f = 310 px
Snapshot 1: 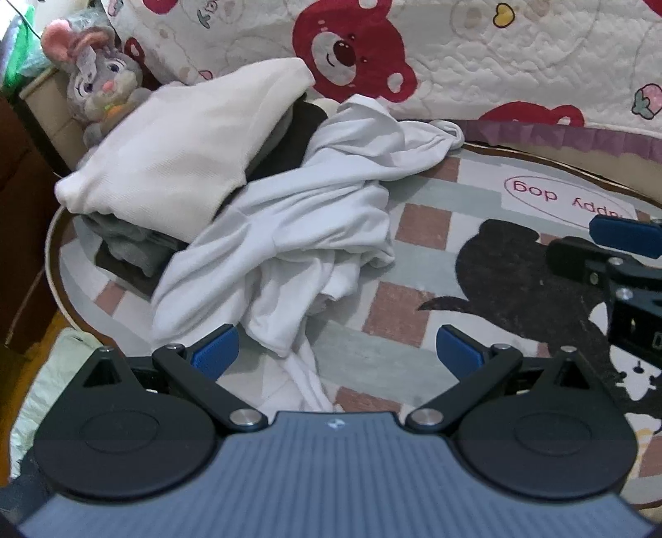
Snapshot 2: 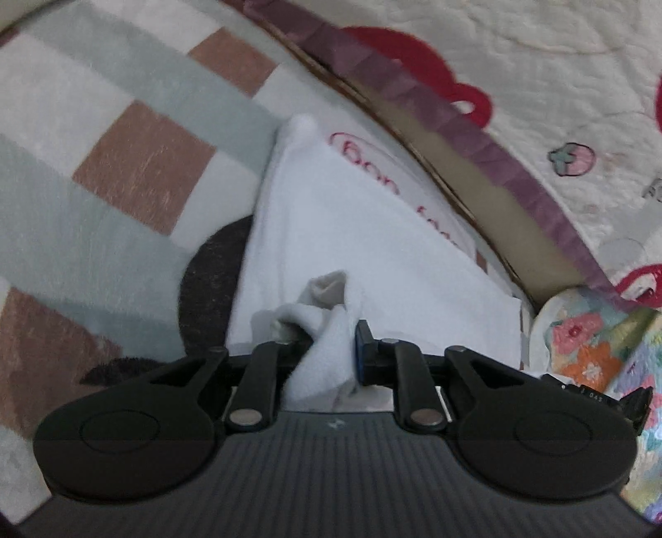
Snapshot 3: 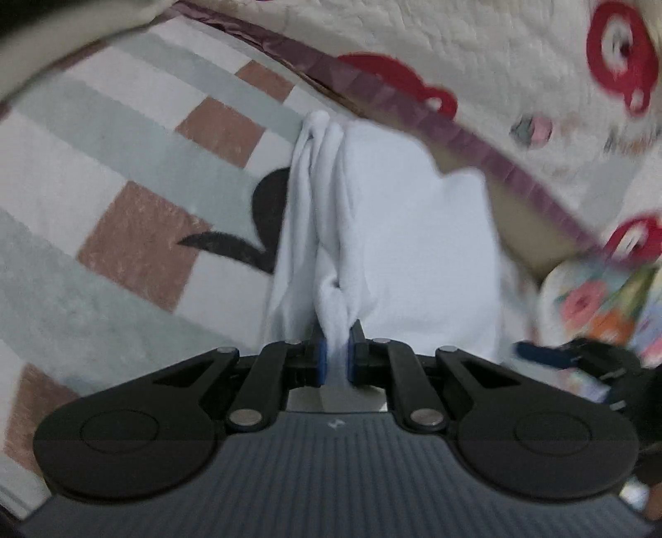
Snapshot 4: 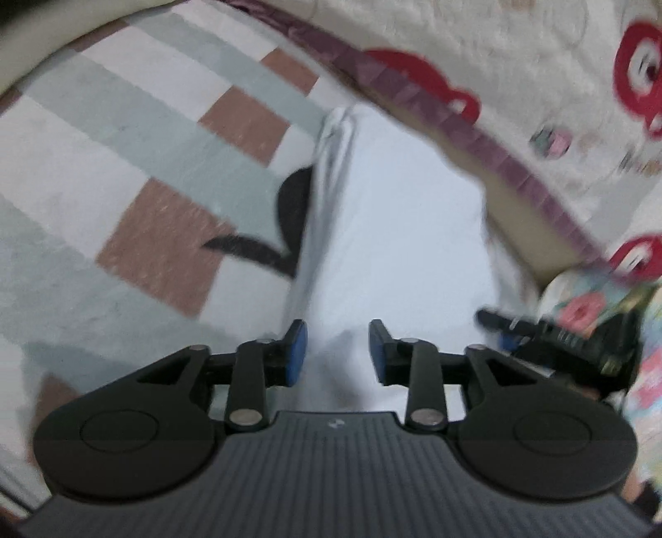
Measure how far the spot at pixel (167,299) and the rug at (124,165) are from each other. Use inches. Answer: 3.5 inches
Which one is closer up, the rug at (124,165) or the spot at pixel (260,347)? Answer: the spot at pixel (260,347)
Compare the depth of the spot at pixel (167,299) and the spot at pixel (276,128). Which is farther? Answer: the spot at pixel (276,128)
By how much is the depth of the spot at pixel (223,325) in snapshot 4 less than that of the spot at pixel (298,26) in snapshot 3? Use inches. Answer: 7.0 inches
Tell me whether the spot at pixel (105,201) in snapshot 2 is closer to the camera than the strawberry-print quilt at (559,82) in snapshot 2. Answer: yes
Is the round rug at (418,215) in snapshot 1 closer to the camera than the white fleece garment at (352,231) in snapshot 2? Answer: no
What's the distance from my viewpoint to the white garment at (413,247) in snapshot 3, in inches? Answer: 9.2 inches
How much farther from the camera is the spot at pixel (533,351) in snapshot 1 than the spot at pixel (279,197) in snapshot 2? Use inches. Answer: 2.1 inches
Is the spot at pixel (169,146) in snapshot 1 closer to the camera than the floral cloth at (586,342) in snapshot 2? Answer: yes
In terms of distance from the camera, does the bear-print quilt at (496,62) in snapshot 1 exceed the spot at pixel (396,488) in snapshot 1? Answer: yes
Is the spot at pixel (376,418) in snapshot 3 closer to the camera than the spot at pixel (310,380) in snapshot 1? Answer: yes
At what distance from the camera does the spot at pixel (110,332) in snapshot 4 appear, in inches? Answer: 4.7 inches
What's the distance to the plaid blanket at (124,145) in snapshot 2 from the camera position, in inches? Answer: 5.4 inches
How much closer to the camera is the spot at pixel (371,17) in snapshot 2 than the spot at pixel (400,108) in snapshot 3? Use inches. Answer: 7.5 inches
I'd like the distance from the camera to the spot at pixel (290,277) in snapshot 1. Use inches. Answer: 11.8 inches
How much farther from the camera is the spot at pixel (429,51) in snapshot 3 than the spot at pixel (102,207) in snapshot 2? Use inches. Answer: 8.9 inches
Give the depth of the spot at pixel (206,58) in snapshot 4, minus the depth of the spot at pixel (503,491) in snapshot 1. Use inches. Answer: 7.7 inches
